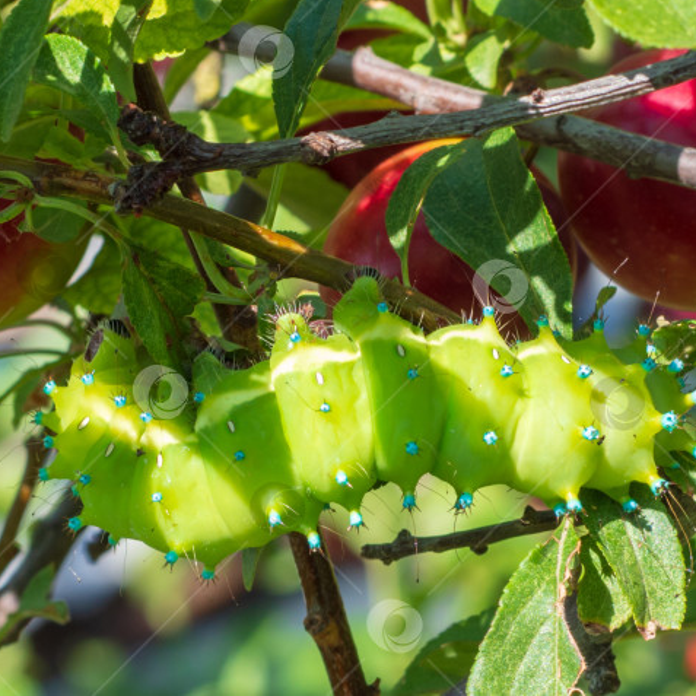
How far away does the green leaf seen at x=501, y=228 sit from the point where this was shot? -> 10.8 in.
